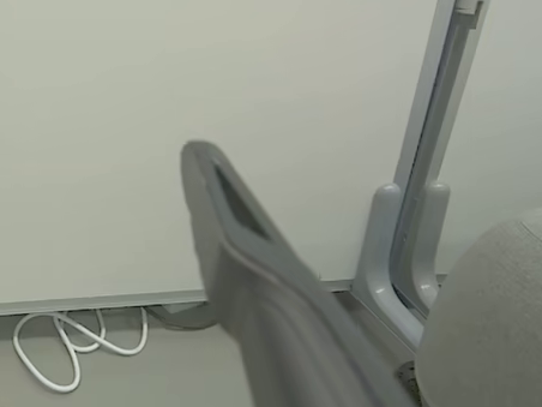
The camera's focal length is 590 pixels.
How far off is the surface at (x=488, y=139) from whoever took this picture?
Estimated at 0.975 metres.
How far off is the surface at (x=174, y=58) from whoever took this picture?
Estimated at 0.706 metres.
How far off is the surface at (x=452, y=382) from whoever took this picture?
Estimated at 0.707 metres.
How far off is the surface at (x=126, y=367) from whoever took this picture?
Estimated at 0.836 metres.
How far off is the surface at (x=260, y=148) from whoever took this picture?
Estimated at 0.820 metres.
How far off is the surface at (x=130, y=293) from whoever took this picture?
Estimated at 0.846 metres.
